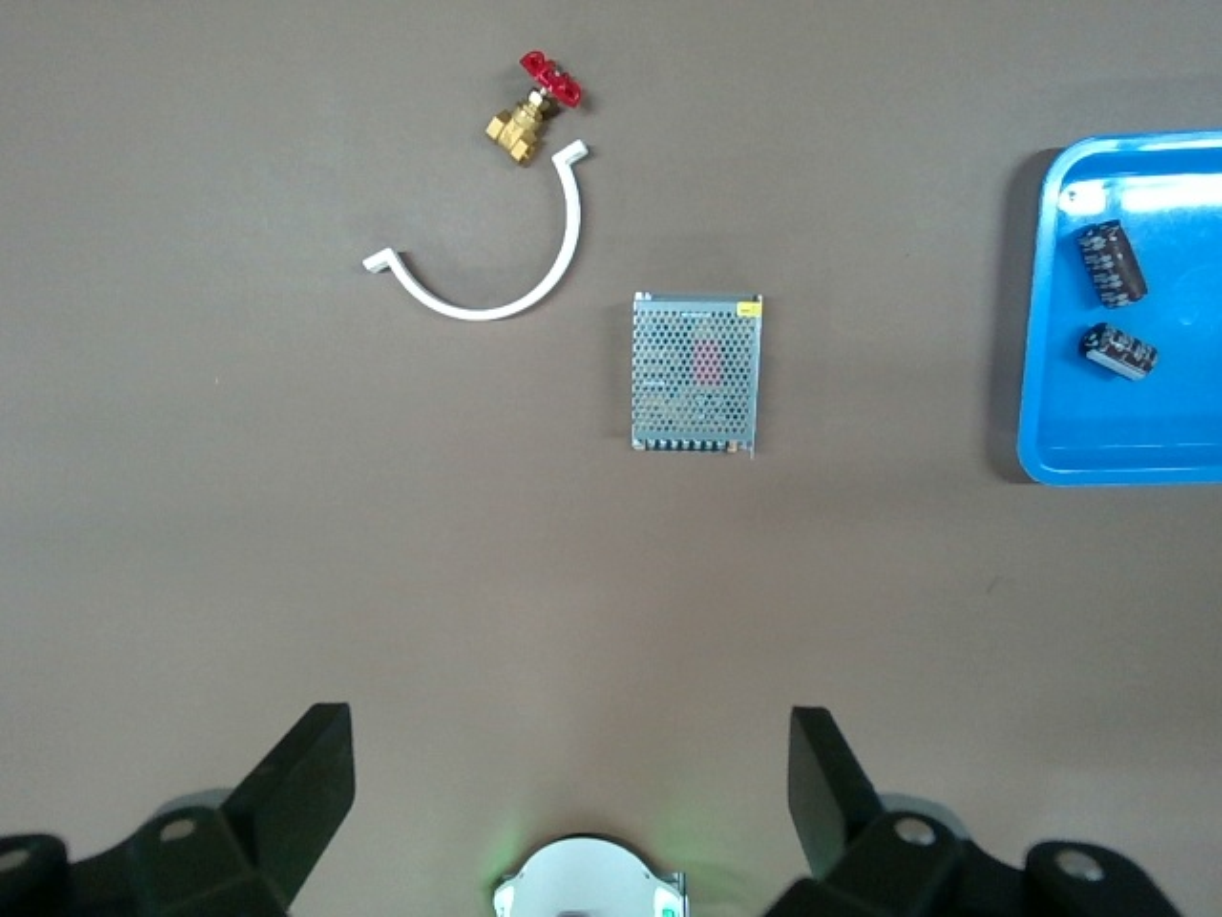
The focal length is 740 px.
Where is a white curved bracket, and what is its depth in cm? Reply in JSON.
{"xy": [388, 258], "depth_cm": 58.5}
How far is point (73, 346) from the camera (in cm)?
64.0
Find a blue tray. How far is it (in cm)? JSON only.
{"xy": [1093, 428], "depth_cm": 61.2}
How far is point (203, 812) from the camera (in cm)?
10.9
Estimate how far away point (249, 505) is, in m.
0.667
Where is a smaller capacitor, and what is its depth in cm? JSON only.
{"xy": [1117, 352], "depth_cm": 56.9}
